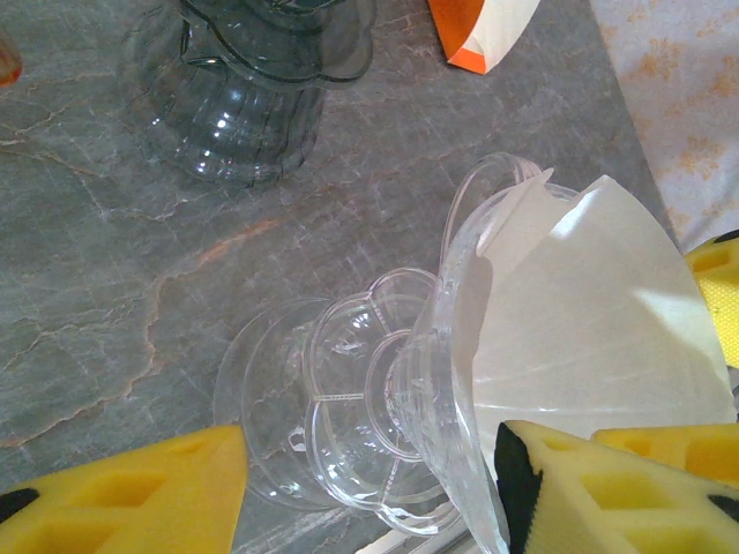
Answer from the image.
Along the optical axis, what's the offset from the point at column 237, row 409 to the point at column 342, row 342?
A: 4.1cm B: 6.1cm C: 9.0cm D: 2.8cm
A
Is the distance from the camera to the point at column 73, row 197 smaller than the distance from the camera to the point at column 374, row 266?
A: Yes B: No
A
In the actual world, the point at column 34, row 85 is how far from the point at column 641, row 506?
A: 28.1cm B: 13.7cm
A
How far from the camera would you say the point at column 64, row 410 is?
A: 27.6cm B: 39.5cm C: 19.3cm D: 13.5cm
C
